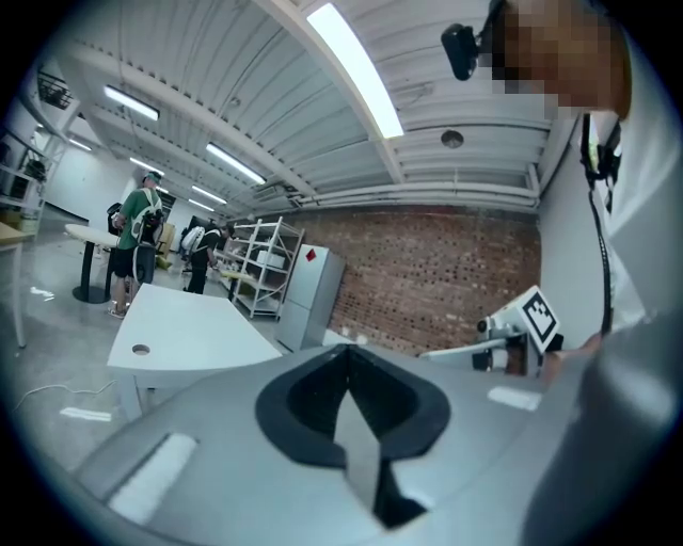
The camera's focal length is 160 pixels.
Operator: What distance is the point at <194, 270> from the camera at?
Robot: 187 centimetres
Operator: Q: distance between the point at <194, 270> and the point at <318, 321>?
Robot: 199 centimetres
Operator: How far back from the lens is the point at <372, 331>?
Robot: 204 centimetres
